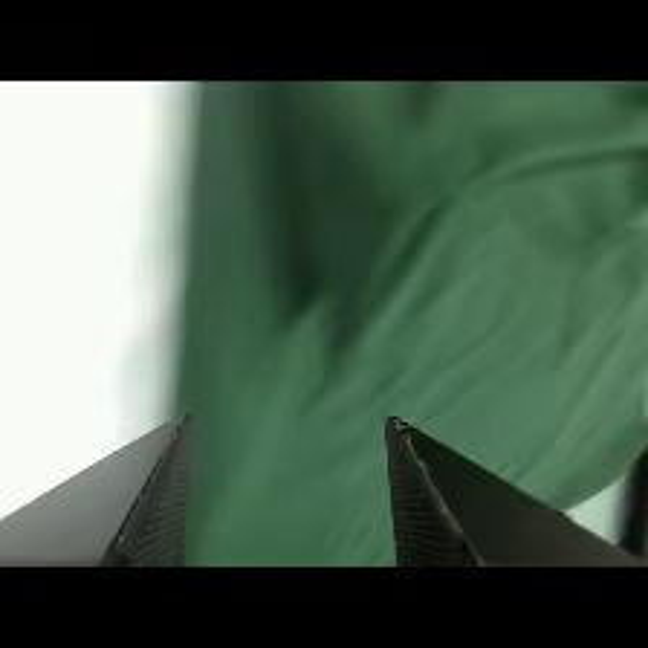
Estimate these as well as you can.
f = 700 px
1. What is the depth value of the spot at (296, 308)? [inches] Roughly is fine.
14 inches
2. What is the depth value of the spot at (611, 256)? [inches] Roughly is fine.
21 inches
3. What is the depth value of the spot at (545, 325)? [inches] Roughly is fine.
20 inches
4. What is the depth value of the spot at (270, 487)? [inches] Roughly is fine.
15 inches
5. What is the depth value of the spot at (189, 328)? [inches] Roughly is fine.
12 inches
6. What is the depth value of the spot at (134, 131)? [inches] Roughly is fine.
11 inches
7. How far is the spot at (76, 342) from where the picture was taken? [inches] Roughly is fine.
11 inches
